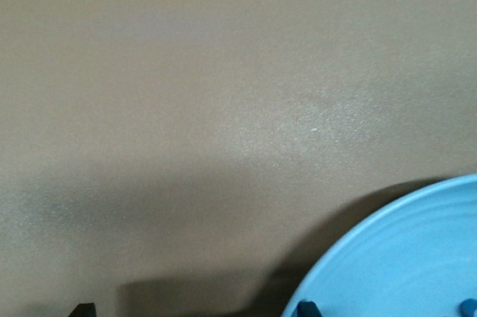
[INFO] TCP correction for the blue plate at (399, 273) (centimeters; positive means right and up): (9.0, 2.2)
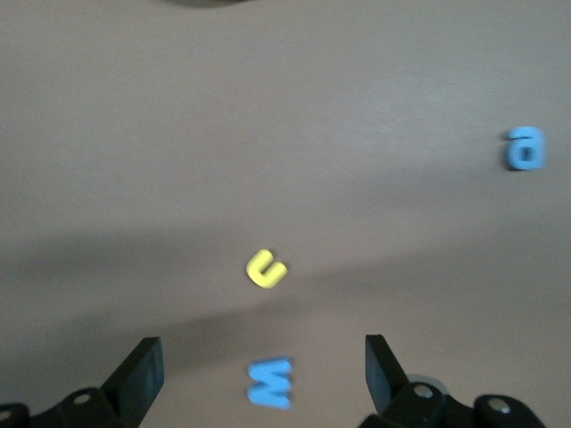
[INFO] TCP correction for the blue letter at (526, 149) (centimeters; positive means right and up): (20.0, 9.9)
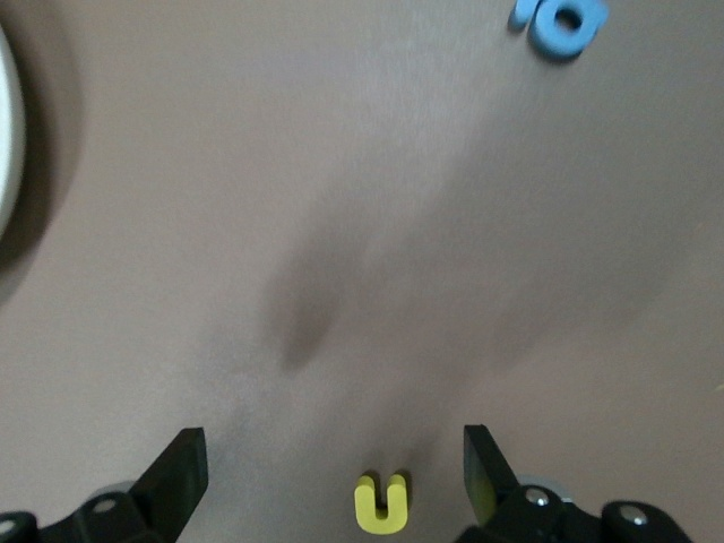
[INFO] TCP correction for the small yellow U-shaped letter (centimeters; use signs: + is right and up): (1.6, -5.4)
